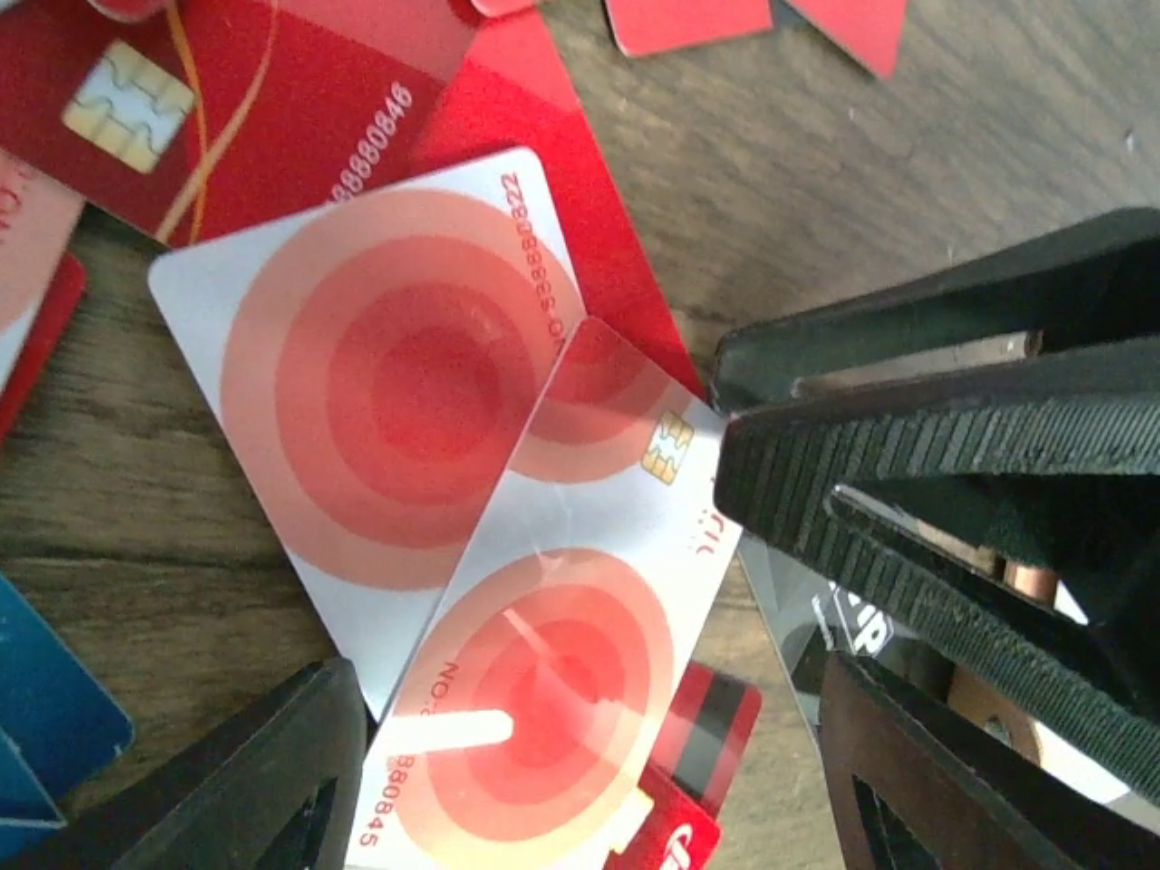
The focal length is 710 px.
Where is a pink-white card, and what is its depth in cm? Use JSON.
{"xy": [372, 339], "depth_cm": 9.1}
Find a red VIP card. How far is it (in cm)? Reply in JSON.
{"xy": [207, 118], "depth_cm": 7.8}
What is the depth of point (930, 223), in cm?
16.5
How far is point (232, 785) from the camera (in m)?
0.06
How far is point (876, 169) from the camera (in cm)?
15.1
